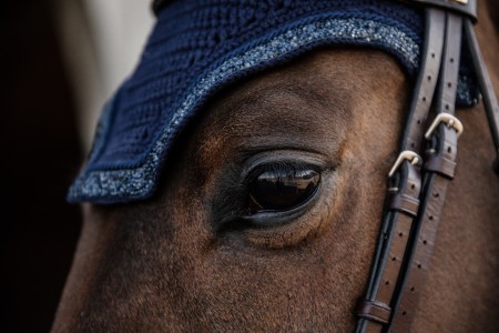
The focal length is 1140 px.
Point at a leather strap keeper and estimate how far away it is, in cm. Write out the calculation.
Pixel: (374, 311)
Edge pixels: (357, 306), (390, 315)
Apparent size = sqrt((390 - 357)^2 + (315 - 306)^2) = 34 px
Actual size: about 1.9 cm
Distance = focal length * actual size / apparent size = 1140 * 1.9 / 34 = 63.7 cm
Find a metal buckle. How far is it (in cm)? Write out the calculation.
Pixel: (447, 121)
Edge pixels: (426, 131), (460, 122)
Apparent size = sqrt((460 - 426)^2 + (131 - 122)^2) = 35 px
Actual size: about 2.1 cm
Distance = focal length * actual size / apparent size = 1140 * 2.1 / 35 = 68.4 cm
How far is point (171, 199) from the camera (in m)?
0.664
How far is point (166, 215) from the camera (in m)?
0.662
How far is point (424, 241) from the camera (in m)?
0.648
